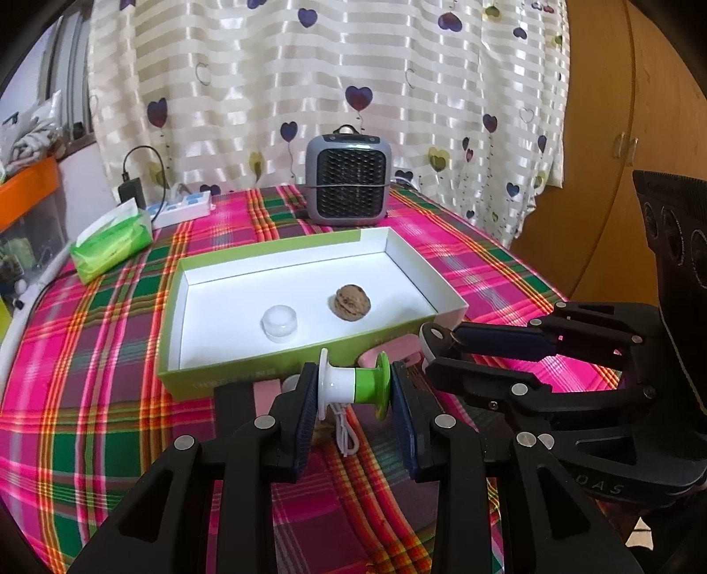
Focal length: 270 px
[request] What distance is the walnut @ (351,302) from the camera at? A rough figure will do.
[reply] Around 0.23 meters
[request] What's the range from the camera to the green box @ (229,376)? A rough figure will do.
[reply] Around 0.16 meters
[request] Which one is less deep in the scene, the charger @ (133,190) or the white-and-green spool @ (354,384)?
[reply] The white-and-green spool
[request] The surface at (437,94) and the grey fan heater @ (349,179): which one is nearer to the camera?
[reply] The grey fan heater @ (349,179)
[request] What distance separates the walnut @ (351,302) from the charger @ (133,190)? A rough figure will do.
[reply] Around 0.43 meters
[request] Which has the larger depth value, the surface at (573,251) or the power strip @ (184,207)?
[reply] The surface at (573,251)
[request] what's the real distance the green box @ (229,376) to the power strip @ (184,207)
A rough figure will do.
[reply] Around 0.37 meters
